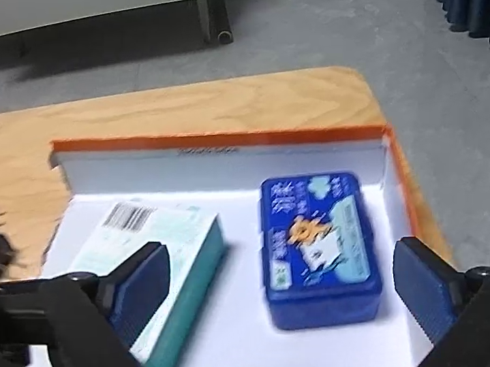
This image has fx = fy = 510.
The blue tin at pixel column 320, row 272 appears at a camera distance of 23.7 cm.
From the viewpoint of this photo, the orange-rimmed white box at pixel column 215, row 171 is 32.3 cm away.
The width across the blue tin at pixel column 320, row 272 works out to 5.6 cm.
